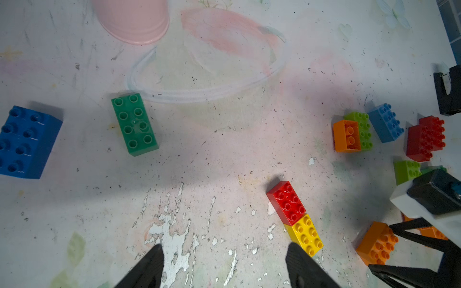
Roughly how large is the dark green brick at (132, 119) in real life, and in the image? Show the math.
Physical size ~ 6.7 cm
Endpoints: (125, 96), (144, 152)
Size in pixels = sqrt((144 - 125)**2 + (152 - 96)**2) = 59 px
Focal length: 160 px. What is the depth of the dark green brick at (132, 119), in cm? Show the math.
Distance from the camera = focal length * physical size / size in pixels = 160 * 6.7 / 59 = 18.2 cm
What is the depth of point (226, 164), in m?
0.229
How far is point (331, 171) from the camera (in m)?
0.274
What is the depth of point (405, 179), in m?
0.292
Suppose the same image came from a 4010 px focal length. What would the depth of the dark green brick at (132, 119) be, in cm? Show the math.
Distance from the camera = focal length * physical size / size in pixels = 4010 * 6.7 / 59 = 455.4 cm
